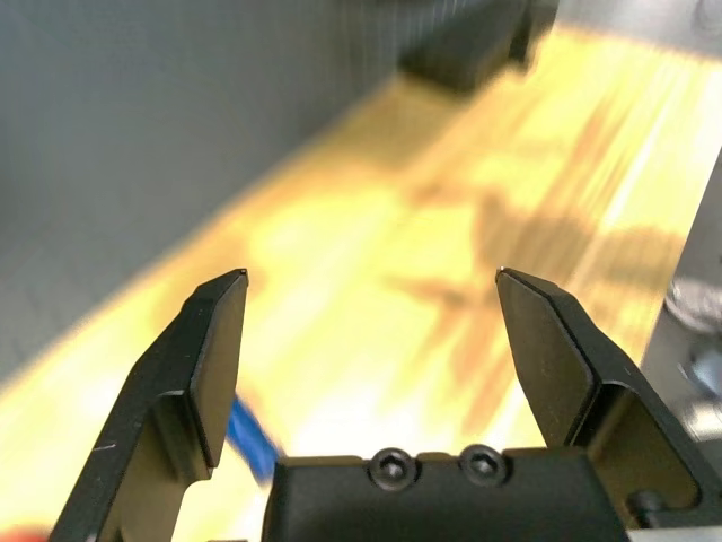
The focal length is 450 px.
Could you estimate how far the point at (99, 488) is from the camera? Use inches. ~2.4 in.
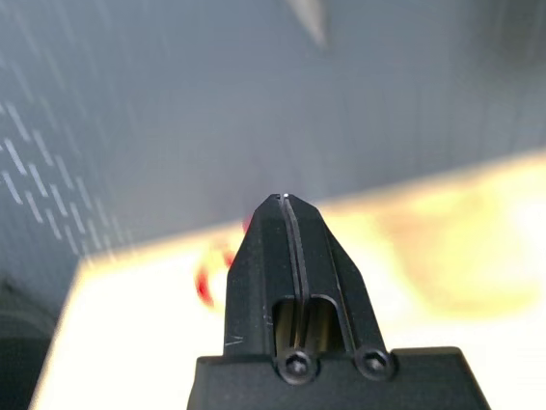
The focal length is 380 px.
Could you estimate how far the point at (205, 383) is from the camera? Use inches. ~2.3 in.
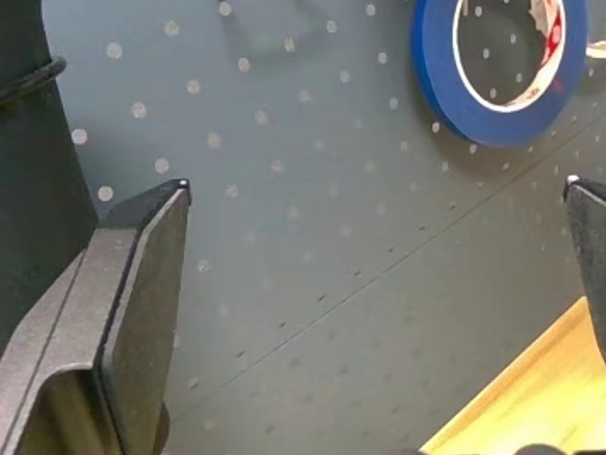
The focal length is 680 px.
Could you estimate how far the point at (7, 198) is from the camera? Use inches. ~6.4 in.
